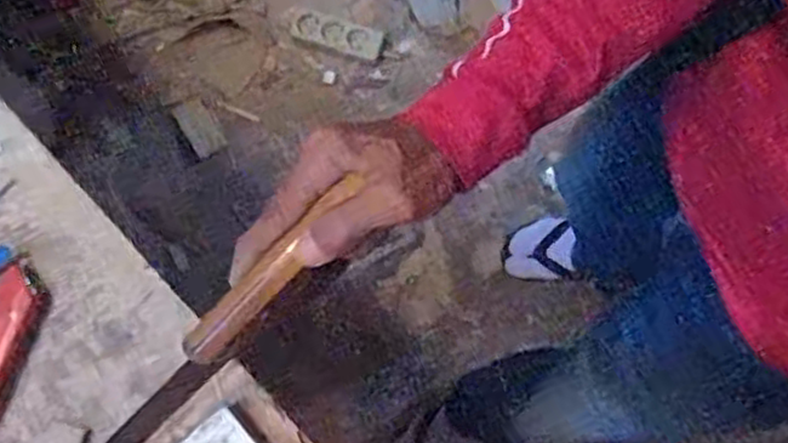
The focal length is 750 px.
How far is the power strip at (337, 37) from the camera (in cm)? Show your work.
Opposite edges: (289, 21), (384, 50)
Actual size ≈ 17.1 cm
Size in the image = √((384 − 289)² + (50 − 21)²) = 99 px
Depth = focal length × actual size / size in the image = 750 × 17.1 / 99 = 129.5 cm
